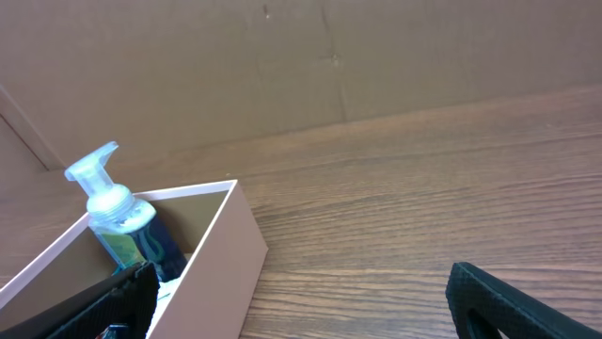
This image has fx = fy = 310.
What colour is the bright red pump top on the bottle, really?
Blue
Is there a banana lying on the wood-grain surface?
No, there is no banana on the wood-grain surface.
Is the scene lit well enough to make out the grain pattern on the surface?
Yes, the lighting is good enough for the grain pattern to show clearly.
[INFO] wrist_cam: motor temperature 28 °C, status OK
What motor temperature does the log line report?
The log line reports a motor temperature of 28 °C.
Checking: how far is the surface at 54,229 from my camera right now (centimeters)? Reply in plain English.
Close to 57.2 centimetres.
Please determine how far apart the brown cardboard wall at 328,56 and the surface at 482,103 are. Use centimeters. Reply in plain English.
I'd say 29.0 centimetres.
